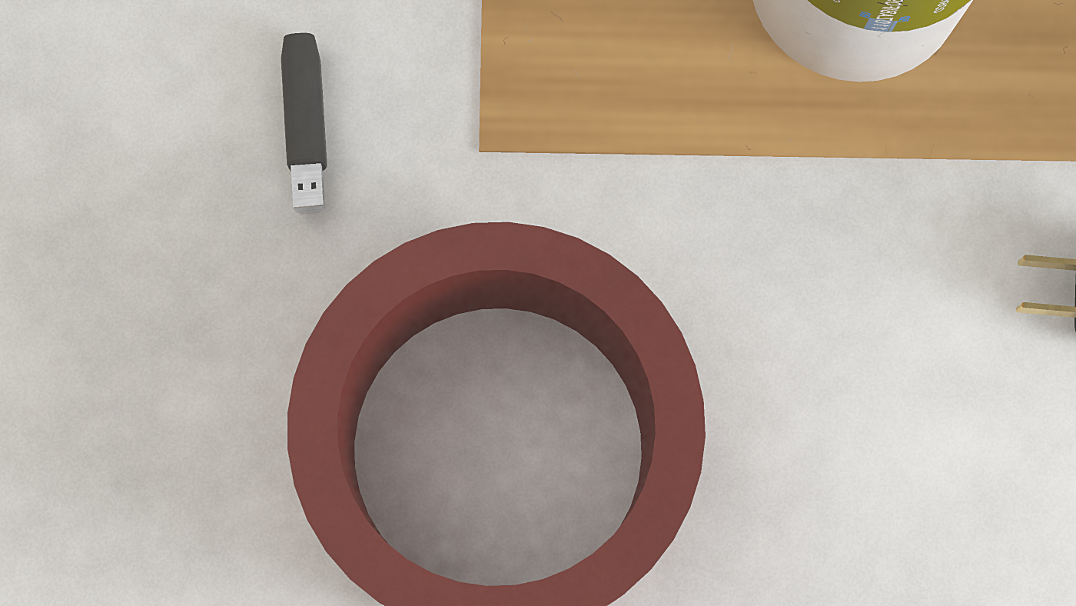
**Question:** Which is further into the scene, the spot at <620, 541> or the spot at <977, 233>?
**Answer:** spot at <977, 233>

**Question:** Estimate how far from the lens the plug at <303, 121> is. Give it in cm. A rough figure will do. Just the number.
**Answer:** 49

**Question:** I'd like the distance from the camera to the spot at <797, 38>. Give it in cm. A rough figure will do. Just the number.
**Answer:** 49

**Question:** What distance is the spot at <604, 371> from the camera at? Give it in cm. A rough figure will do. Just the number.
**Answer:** 49

